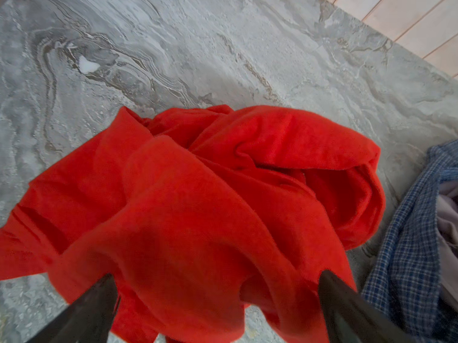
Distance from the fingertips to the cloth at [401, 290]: 21 centimeters.
